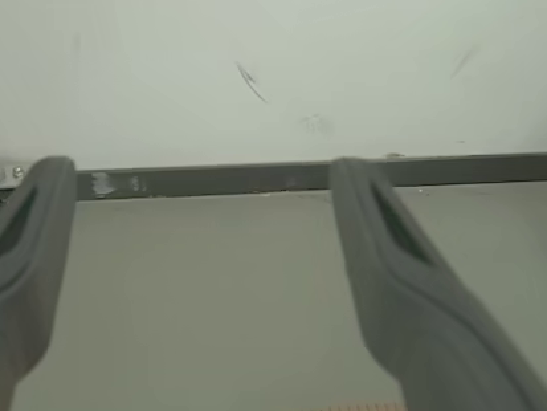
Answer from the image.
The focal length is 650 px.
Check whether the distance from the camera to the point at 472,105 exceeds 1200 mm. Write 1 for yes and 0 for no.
0

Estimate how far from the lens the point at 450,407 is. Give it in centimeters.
Roughly 6.9 cm

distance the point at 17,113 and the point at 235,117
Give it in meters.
Roughly 0.285 m

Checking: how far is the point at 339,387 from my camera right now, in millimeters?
Roughly 686 mm

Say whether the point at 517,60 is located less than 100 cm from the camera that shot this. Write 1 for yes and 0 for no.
1

